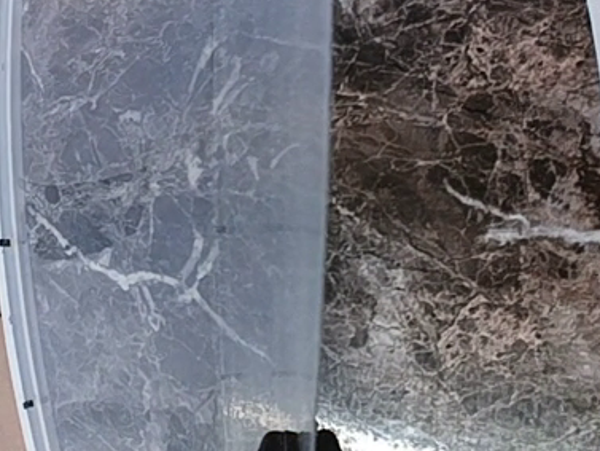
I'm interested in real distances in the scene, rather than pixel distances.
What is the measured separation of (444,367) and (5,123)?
0.272 m

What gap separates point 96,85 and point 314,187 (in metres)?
0.133

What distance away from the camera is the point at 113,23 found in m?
0.231

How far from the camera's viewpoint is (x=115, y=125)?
9.21 inches

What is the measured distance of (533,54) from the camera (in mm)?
130

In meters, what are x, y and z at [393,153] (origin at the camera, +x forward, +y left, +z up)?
(0.158, -0.028, 0.021)

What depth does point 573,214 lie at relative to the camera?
0.424 ft

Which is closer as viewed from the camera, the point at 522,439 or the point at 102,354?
the point at 522,439

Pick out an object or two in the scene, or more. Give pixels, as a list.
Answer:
- clear pane [171, 206]

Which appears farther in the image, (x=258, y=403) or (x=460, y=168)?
(x=258, y=403)

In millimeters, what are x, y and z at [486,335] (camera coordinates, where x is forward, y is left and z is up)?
(146, -52, -32)

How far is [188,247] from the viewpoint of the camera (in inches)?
8.35

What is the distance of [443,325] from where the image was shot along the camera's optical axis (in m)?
0.154

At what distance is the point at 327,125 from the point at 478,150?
5.0 centimetres

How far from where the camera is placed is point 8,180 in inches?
11.80

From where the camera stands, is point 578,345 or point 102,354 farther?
point 102,354

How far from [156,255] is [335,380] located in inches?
3.69

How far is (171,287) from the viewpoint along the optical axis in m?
0.221
